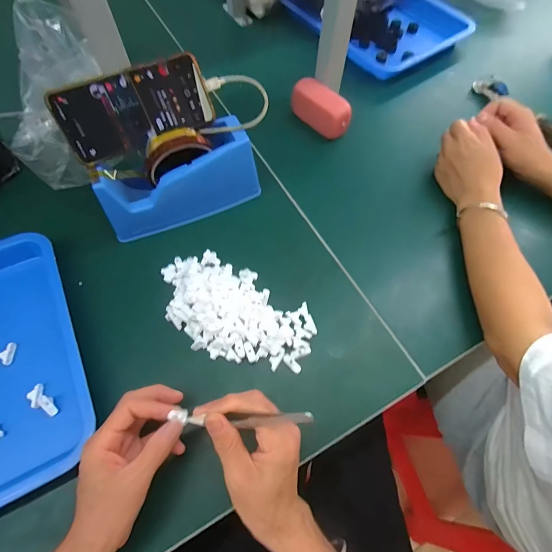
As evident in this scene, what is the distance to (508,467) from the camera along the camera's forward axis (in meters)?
0.442

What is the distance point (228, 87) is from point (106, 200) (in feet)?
1.127

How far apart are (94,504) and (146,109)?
387mm

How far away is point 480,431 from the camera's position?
482mm

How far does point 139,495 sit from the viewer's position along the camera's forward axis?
0.860ft

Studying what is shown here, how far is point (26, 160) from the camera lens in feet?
1.612

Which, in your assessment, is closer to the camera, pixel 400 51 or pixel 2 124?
pixel 2 124

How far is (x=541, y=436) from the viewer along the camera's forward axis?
0.302 meters

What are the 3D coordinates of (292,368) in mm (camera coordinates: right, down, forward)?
(19, 102, 358)

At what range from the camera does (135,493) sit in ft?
0.852

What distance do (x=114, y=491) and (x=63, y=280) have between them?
241 millimetres

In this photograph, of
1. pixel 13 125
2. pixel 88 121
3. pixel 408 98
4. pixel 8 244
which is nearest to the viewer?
pixel 88 121

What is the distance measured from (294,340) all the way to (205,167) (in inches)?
9.11

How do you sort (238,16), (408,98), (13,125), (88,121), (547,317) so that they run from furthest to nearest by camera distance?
(238,16)
(408,98)
(13,125)
(88,121)
(547,317)

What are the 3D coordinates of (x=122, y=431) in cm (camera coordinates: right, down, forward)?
(-13.3, 13.4, 28.2)

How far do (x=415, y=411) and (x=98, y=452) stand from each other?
2.484 feet

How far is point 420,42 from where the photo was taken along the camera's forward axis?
0.644 m

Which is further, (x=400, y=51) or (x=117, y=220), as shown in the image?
(x=400, y=51)

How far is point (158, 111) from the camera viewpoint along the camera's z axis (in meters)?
0.376

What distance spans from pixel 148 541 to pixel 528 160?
0.629m

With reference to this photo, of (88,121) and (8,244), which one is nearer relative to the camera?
(88,121)

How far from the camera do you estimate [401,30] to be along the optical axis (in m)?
0.667

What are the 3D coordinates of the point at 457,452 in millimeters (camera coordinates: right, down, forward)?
(286, 278, 513)
